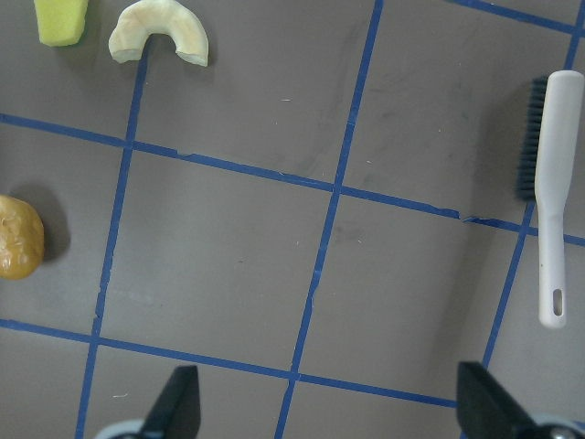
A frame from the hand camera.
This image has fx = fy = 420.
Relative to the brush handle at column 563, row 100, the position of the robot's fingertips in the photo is lower.
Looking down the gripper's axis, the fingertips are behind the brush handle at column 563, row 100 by 307mm.
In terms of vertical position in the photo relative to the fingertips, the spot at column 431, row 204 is further up.
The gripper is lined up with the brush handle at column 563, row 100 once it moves 270mm to the right and 155mm up.
